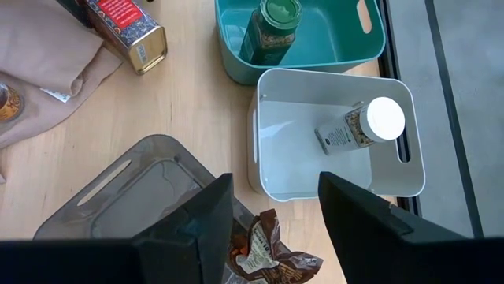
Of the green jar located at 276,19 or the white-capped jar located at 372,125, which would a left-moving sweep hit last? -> the green jar
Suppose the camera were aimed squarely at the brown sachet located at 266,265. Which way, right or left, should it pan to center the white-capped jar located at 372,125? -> right
